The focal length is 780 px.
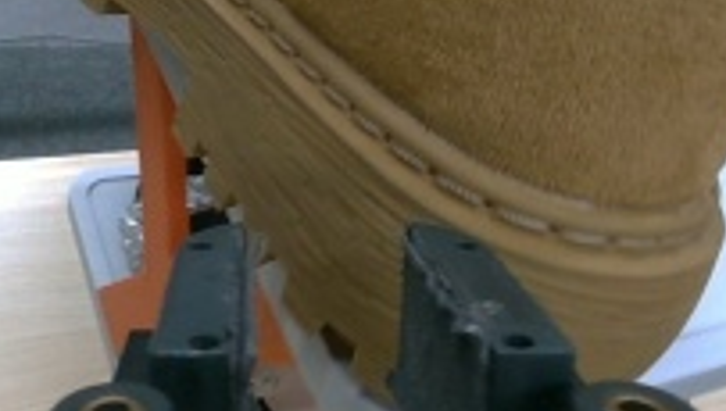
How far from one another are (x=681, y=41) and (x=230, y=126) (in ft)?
0.279

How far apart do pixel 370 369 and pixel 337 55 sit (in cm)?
6.1

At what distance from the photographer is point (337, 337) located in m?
0.153

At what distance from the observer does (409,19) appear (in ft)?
0.462

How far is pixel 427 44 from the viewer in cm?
14.1

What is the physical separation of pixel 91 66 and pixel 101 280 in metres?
1.256

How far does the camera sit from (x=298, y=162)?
15.3 cm

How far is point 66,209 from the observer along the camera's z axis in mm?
386

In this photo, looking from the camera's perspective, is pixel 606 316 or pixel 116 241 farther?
pixel 116 241

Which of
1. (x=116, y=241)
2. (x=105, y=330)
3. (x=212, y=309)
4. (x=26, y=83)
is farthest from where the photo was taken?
(x=26, y=83)

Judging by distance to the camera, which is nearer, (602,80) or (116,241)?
(602,80)

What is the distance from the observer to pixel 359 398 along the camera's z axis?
5.94 inches

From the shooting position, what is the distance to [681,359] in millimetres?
178

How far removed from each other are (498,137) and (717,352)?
0.082m

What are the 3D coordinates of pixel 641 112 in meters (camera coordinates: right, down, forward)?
(0.046, -0.016, 0.139)

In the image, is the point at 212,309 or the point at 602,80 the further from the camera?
the point at 602,80

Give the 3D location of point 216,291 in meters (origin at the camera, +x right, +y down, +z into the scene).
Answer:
(-0.017, 0.010, 0.087)

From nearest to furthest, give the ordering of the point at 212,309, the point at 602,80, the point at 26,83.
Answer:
the point at 212,309
the point at 602,80
the point at 26,83

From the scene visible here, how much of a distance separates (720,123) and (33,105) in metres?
1.396

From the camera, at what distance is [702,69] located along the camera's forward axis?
0.447 feet

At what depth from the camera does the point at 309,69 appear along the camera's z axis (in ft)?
0.497

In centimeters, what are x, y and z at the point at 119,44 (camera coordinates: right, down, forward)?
(-50.6, -33.3, 156.7)
